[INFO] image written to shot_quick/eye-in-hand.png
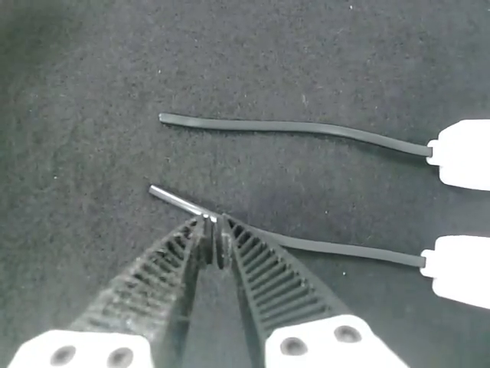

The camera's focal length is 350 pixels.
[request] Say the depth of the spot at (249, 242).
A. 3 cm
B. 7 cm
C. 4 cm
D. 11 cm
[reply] D.
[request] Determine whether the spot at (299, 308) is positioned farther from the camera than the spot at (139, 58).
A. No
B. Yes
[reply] A.
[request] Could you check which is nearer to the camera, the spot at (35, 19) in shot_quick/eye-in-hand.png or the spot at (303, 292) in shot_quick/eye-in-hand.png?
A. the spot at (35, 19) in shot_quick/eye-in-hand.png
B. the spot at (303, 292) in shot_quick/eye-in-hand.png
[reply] B.
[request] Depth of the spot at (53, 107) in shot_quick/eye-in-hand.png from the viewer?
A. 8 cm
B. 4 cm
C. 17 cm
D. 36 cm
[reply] C.
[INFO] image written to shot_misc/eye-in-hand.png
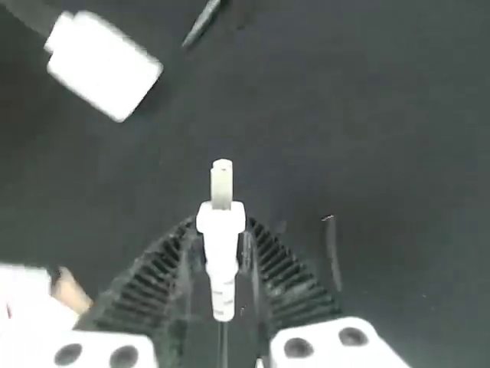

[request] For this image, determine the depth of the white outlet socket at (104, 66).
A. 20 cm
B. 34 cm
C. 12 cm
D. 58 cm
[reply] A.
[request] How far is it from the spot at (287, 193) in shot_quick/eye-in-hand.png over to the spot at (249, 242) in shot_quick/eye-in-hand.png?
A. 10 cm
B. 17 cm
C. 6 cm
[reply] C.
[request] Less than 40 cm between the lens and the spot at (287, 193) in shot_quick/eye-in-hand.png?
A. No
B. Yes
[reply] B.
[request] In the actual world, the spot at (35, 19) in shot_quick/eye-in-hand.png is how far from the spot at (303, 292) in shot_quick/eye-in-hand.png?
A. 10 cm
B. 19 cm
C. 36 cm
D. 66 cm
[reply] B.
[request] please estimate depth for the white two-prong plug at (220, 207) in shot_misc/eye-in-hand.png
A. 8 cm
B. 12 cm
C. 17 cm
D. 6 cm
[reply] B.
